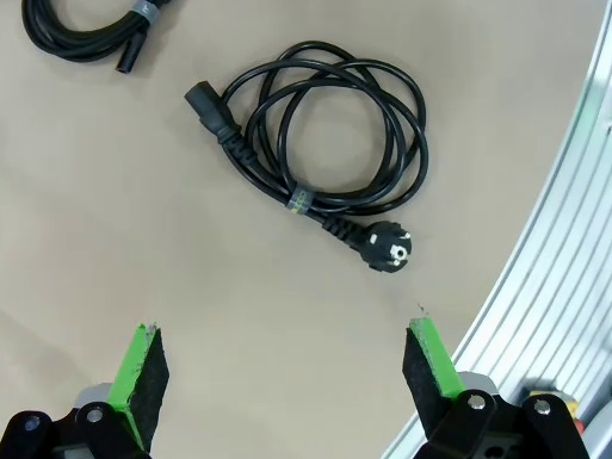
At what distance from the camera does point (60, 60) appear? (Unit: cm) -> 27.8 cm
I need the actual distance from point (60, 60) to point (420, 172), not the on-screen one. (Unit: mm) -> 285 mm
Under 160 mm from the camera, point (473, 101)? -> no
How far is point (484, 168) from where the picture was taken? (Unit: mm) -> 320 mm
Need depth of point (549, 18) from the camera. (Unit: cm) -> 30.3 cm
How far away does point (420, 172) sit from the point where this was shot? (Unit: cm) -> 29.9 cm
